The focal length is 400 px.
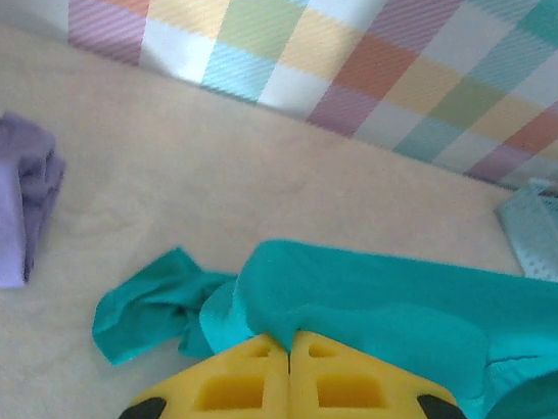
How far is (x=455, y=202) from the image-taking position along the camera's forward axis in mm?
688

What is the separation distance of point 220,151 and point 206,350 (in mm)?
257

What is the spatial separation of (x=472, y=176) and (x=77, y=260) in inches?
27.88

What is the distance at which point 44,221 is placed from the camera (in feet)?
1.26

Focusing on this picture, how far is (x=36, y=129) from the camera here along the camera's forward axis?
1.326 ft

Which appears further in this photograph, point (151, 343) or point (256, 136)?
point (256, 136)

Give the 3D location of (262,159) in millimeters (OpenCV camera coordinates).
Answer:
(-23, -68, 553)

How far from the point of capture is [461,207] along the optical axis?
688 millimetres

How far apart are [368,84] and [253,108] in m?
0.17

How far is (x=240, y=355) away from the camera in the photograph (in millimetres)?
78

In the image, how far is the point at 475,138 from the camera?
0.69m

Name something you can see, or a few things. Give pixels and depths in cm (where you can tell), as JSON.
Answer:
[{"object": "teal t-shirt", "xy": [396, 296]}, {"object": "lavender garment", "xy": [6, 200], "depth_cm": 33.9}]

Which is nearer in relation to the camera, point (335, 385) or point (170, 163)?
point (335, 385)

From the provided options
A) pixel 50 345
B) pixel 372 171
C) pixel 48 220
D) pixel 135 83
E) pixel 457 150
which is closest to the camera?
pixel 50 345

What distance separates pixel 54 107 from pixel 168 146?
133 mm

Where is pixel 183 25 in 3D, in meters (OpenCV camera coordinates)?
(-0.120, -0.232, 0.500)

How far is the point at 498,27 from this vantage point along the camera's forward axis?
1.672 feet

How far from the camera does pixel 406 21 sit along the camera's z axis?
1.646ft
